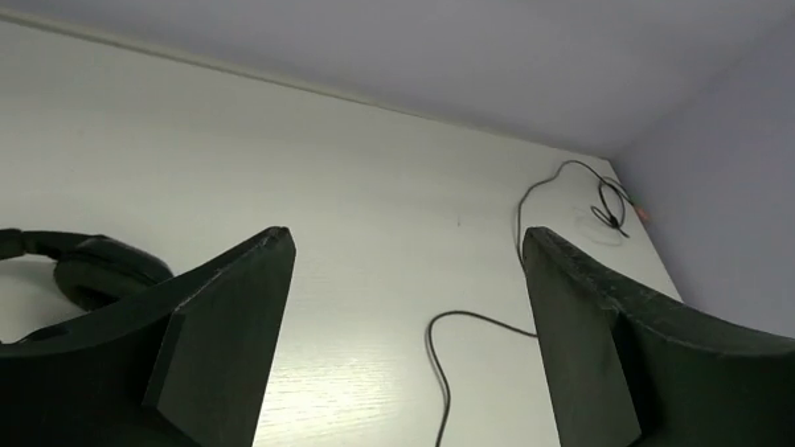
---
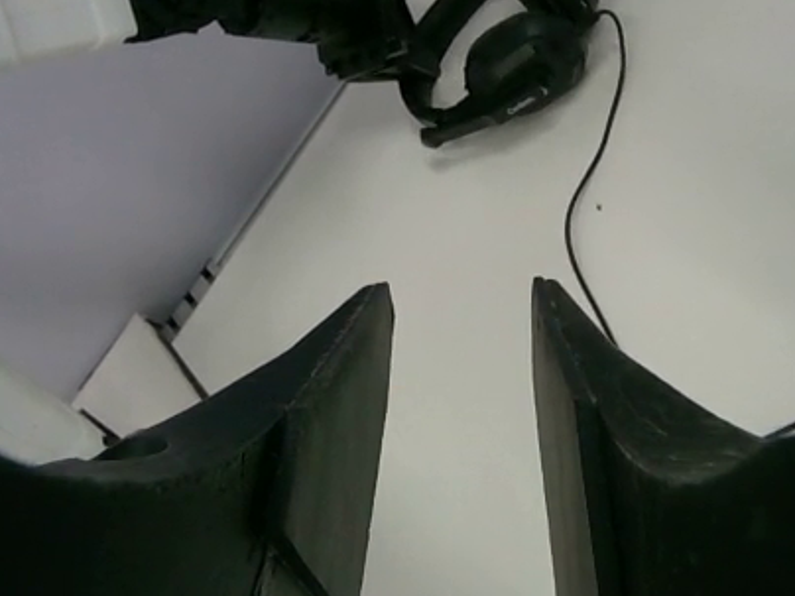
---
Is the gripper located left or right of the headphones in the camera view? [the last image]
left

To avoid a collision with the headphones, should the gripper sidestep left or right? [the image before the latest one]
right

